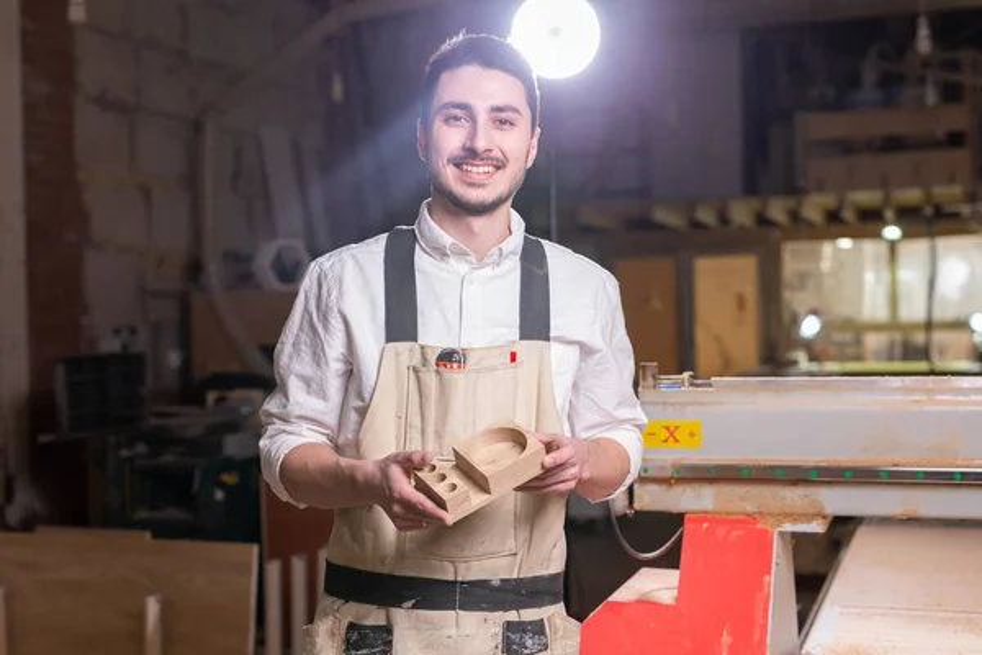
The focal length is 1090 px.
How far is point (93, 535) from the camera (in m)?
2.97
